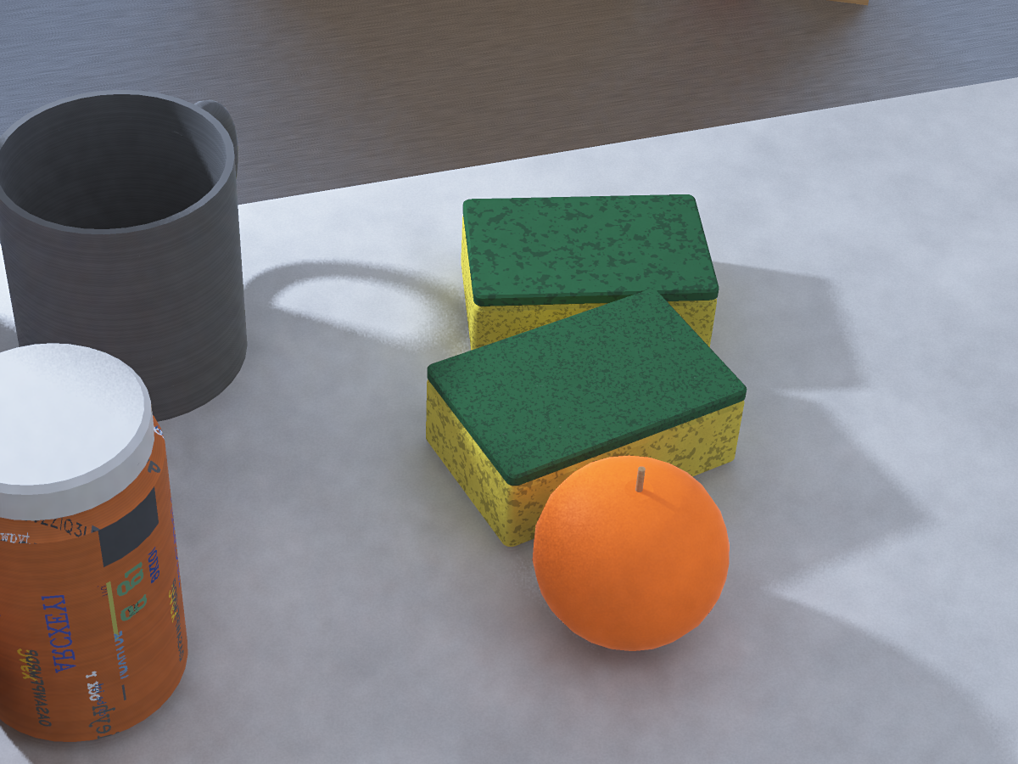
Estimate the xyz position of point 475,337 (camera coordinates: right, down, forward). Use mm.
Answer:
(-14, -18, 775)

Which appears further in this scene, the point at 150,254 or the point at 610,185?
the point at 610,185

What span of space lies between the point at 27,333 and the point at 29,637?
17.8 centimetres

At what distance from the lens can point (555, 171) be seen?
88.2cm

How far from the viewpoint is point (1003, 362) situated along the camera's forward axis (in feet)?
2.617

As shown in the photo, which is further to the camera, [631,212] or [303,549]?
[631,212]

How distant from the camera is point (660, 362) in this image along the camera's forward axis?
28.69 inches

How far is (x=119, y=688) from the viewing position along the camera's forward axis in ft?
2.026

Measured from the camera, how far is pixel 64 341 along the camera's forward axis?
2.366 feet

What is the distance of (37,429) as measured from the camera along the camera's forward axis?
0.568 meters

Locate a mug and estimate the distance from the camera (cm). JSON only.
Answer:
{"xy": [137, 273], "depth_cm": 69.6}

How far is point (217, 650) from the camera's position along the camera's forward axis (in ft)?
2.187

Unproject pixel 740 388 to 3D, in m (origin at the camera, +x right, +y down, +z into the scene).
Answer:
(0.088, 0.002, 0.720)

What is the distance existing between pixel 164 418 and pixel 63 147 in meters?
0.115

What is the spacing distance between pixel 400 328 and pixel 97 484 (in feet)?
0.836

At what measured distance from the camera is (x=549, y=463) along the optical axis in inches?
27.01

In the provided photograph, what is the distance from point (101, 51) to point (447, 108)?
43.4 centimetres

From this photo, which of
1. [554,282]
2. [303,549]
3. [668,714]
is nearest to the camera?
[668,714]
